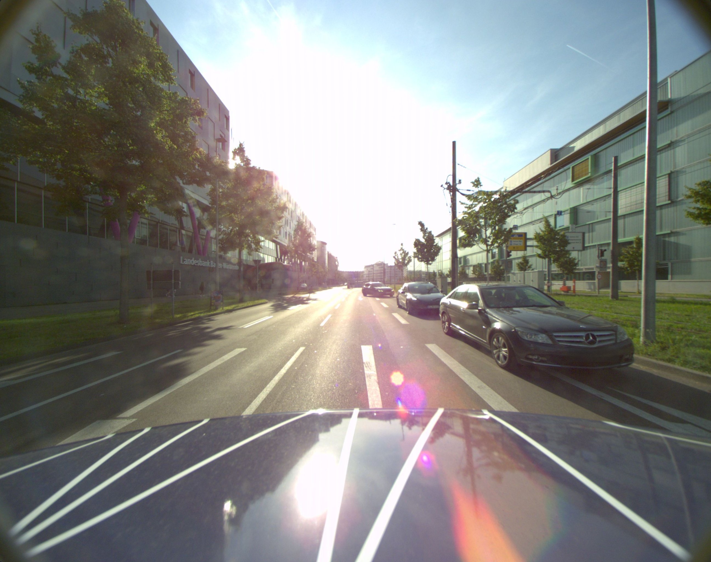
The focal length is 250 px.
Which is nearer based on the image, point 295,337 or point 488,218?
point 295,337

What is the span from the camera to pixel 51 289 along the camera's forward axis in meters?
16.2

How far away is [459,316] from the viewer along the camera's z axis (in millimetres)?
5843

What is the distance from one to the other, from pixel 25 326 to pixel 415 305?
15.2 m

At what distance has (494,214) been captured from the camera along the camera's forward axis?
11254 millimetres

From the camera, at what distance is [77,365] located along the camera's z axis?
5608mm

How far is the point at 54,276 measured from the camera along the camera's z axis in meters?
16.3

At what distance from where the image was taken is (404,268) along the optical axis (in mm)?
33766

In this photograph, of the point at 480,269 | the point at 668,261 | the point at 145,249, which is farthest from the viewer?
the point at 480,269

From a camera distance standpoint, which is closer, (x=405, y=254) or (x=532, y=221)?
(x=405, y=254)

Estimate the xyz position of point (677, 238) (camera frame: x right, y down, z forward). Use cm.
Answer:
(3807, -533, 2966)

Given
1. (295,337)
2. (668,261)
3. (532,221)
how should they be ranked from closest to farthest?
(295,337) → (668,261) → (532,221)

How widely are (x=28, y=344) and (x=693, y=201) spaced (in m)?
25.3

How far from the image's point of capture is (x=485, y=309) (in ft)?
18.8

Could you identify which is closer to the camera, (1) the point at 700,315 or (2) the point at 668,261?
(1) the point at 700,315

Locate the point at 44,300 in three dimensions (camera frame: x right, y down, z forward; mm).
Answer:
(-19765, 1028, 15787)

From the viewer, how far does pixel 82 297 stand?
58.9 feet

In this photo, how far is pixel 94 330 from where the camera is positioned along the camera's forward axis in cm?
909

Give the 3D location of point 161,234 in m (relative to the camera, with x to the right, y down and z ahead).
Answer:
(-21.19, -5.38, 27.14)

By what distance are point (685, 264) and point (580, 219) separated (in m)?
16.2

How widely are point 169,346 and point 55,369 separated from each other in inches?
81.8

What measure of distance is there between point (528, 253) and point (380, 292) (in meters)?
40.2

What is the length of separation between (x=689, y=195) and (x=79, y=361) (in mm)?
22818
